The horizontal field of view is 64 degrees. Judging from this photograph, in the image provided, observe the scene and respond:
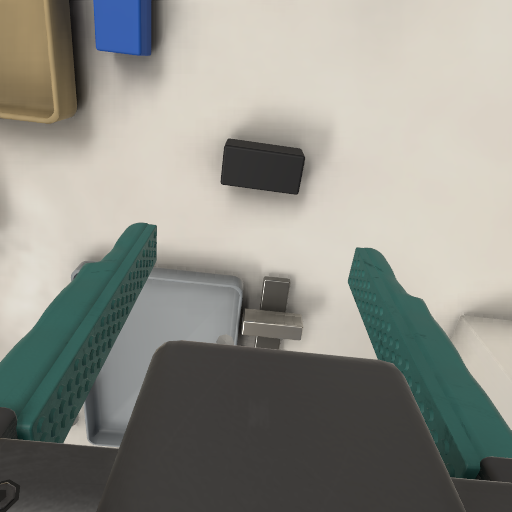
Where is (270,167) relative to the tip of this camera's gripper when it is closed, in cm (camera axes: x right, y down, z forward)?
(1.1, -6.4, 13.0)

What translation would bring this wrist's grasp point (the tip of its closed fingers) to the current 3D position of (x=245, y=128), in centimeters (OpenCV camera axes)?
(-0.8, -9.8, 14.7)

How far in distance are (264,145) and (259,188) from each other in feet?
0.112

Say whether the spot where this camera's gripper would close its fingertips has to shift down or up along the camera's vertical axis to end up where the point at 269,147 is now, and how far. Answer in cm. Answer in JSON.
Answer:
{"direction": "up", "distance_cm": 8.1}

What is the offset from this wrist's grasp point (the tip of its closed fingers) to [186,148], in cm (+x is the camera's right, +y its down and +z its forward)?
(-5.5, -8.5, 15.4)

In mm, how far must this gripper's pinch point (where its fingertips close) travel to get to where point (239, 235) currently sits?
188

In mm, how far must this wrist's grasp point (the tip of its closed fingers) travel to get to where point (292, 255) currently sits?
197

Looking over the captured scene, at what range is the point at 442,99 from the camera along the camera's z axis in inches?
11.99

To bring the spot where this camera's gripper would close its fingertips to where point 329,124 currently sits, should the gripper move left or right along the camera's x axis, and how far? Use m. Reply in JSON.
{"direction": "right", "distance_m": 0.057}

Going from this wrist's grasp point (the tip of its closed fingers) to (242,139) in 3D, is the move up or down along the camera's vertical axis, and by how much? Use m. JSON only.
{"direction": "up", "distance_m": 0.091}

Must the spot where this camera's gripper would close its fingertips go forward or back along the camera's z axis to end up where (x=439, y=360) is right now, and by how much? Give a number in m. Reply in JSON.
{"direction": "back", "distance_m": 0.065}

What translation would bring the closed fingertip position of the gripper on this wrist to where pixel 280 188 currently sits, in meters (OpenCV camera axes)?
(0.019, -0.050, 0.137)

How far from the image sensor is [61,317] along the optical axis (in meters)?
0.101

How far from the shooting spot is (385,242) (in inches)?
14.04

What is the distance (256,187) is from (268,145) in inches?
1.40

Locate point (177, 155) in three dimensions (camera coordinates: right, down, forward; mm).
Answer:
(-63, -81, 325)

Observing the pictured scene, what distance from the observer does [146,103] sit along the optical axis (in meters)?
0.308

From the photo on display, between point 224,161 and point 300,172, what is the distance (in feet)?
0.186

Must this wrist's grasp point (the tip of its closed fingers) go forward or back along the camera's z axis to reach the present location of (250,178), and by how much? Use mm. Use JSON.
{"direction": "forward", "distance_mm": 134}

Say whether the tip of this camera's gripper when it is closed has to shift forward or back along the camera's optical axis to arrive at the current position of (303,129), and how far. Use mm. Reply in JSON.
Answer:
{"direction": "forward", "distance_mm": 147}
